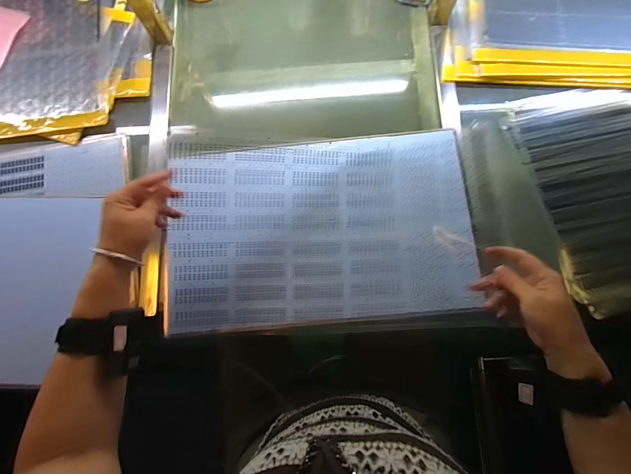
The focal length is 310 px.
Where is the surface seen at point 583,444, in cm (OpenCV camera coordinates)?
(29.3, 22.7, 34.3)

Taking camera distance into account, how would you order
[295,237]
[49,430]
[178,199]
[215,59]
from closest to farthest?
[49,430] → [178,199] → [295,237] → [215,59]

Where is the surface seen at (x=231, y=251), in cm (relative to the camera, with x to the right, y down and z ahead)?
(-12.8, 2.2, 47.7)

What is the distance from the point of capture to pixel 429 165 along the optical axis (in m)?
0.49

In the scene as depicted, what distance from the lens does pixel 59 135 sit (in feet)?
1.75

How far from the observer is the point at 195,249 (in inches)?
18.12

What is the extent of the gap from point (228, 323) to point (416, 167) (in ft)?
1.24

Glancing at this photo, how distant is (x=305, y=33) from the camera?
710 mm

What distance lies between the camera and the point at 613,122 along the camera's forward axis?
521mm

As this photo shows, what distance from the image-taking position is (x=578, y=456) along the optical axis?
0.35m

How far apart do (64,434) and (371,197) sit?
18.15 inches

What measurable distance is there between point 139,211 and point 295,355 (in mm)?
383

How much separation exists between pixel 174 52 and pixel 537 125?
0.65 m

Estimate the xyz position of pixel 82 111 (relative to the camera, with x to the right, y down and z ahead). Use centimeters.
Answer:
(-40.2, -21.7, 54.1)

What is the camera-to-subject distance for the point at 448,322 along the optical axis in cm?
41.9

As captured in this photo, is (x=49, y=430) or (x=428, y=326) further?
(x=428, y=326)

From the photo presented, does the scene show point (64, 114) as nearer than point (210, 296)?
No

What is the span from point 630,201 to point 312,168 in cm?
56.7

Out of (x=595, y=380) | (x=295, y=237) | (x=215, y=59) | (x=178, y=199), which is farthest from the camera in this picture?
(x=215, y=59)

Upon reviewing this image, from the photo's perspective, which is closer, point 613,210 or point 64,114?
point 613,210

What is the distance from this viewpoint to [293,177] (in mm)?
491

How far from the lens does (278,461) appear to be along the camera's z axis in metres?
0.27

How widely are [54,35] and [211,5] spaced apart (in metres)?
0.29
